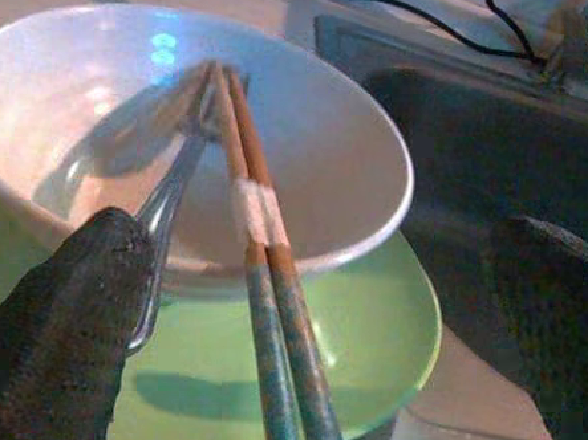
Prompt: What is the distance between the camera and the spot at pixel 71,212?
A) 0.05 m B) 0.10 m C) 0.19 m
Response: C

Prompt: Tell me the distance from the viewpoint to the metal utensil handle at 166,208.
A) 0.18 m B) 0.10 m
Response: A

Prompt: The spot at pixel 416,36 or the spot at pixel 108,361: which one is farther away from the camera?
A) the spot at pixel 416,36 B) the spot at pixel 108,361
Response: A

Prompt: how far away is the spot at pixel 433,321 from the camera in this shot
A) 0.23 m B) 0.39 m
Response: A

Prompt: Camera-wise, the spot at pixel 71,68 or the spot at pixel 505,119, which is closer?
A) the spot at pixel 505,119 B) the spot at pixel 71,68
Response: B

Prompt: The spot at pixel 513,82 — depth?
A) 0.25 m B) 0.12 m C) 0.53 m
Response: C

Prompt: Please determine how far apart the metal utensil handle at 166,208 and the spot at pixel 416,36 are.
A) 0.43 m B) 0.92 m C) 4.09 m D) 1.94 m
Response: A

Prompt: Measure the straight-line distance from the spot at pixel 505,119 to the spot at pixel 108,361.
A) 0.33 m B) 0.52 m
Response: B

